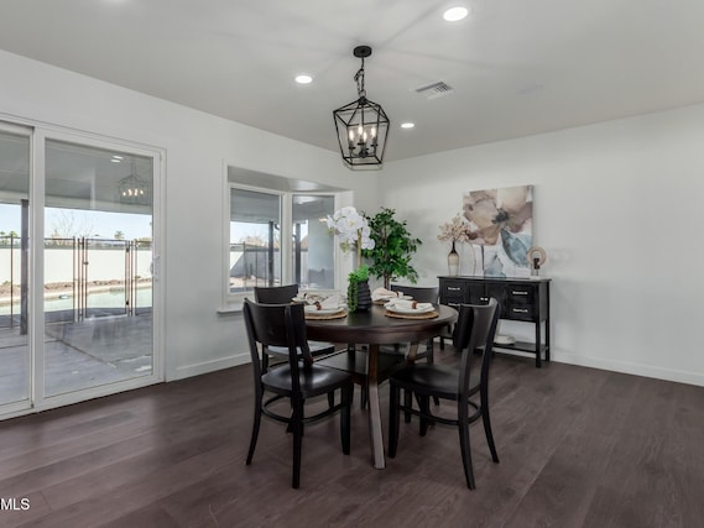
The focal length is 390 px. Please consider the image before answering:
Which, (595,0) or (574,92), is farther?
(574,92)

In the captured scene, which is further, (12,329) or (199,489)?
(12,329)

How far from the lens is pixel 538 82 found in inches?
127

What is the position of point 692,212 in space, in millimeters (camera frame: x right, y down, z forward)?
(3190, -489, 3748)

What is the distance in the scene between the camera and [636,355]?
4.02 meters

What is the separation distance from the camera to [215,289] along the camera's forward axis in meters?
3.93

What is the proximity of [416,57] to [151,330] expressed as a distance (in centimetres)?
323

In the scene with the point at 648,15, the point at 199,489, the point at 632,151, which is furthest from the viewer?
the point at 632,151

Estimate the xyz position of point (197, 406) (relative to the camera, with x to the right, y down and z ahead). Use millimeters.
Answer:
(-1212, 1112, 2969)

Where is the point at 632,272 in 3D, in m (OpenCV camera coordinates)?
(2.85, 0.09, 4.03)

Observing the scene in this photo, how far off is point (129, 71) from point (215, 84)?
65 centimetres

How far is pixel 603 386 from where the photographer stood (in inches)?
142

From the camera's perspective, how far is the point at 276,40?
101 inches

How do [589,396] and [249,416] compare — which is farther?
[589,396]

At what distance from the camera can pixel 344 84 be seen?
10.6 feet

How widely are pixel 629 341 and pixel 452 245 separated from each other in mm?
2144

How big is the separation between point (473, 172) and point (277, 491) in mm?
4355

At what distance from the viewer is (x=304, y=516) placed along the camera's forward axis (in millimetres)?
1728

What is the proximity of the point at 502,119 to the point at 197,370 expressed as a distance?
404cm

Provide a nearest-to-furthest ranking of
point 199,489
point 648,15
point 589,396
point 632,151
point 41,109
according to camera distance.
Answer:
point 199,489, point 648,15, point 41,109, point 589,396, point 632,151

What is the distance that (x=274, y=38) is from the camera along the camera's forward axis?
2.55 meters

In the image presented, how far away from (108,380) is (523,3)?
4.08 m

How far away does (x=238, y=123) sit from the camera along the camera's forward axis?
4.10 m
